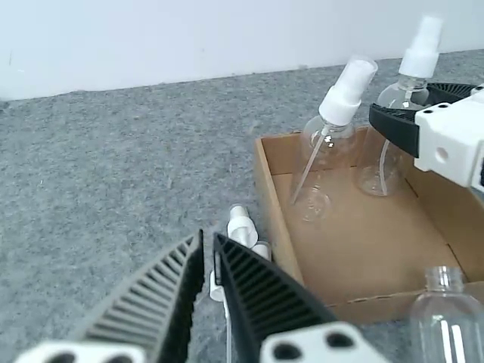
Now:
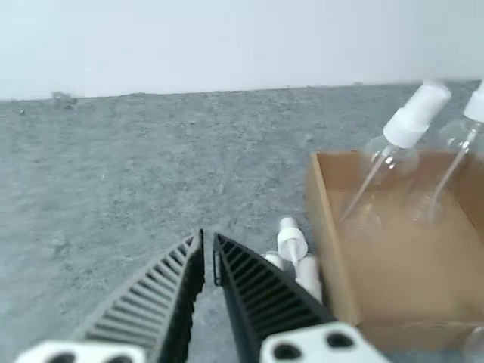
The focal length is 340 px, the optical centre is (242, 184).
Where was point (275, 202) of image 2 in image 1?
[225, 192]
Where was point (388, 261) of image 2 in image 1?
[338, 238]
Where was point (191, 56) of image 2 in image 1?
[130, 48]
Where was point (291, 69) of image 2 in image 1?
[235, 57]
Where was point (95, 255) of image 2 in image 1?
[36, 266]
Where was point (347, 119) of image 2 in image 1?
[294, 102]
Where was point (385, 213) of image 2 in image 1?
[333, 192]
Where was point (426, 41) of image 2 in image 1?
[364, 20]
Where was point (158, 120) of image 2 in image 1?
[99, 118]
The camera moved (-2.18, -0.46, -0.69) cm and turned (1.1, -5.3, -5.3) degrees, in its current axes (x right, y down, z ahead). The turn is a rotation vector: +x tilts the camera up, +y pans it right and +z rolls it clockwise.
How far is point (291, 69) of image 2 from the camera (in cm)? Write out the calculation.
Same point in image 1: (235, 57)
Lens distortion: small
Corrected for the turn = (235, 57) rotated by (-1.1, 5.3, 5.3) degrees = (278, 65)
Parallax in x = 278 − 291 = -13 px
Pixels from centre = 278 − 242 = 36 px
Depth = (focal length × move right − pixels from centre × move ahead) ÷ parallax = (340 × (-2.18) − 36 × (-0.69)) ÷ (-13) = (-741.2 − (-24.84)) ÷ (-13) = -716.36 ÷ (-13) = 55.1 cm
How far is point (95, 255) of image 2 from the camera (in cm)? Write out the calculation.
Same point in image 1: (36, 266)
Lens distortion: small
Corrected for the turn = (36, 266) rotated by (-1.1, 5.3, 5.3) degrees = (70, 252)
Parallax in x = 70 − 95 = -25 px
Pixels from centre = 70 − 242 = -172 px
Depth = (focal length × move right − pixels from centre × move ahead) ÷ parallax = (340 × (-2.18) − (-172) × (-0.69)) ÷ (-25) = (-741.2 − 118.68) ÷ (-25) = -859.88 ÷ (-25) = 34.4 cm
